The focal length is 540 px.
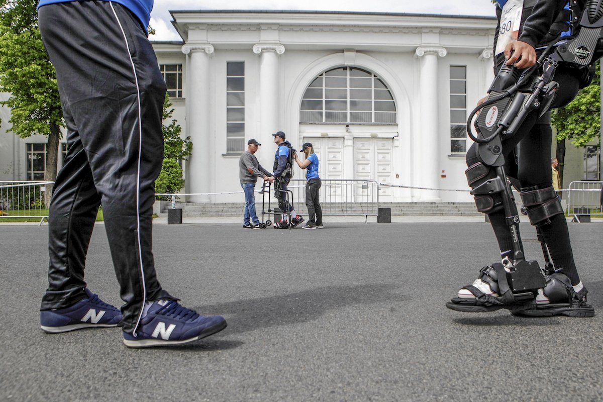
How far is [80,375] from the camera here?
1.76 metres

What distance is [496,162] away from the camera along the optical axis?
2.54 meters

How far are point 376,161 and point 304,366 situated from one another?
82.5ft

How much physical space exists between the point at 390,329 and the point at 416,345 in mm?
259

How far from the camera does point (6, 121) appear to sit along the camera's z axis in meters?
30.4

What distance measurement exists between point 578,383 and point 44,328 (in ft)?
6.70

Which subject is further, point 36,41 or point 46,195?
point 36,41

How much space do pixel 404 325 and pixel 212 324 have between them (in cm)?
86

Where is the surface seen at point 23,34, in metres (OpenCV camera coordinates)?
(-11.70, -7.02, 22.91)

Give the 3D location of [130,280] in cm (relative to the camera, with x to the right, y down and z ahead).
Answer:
(-64, 30, 203)

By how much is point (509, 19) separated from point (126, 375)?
7.92ft

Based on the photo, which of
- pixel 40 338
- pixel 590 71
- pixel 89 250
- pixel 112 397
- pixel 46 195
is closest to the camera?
pixel 112 397

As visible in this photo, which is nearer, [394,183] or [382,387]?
[382,387]

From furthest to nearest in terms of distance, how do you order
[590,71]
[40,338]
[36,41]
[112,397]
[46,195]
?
[36,41], [46,195], [590,71], [40,338], [112,397]

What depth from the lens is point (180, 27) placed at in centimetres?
2539

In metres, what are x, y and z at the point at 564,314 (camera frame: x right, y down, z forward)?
(1.25, 0.54, 2.59)

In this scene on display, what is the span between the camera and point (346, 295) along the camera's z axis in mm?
3182

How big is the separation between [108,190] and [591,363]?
72.8 inches

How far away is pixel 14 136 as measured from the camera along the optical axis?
99.2 feet

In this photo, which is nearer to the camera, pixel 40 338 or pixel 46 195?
pixel 40 338

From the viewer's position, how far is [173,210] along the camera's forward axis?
14305mm

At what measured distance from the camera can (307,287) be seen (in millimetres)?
3471

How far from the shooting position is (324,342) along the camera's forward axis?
2.13m
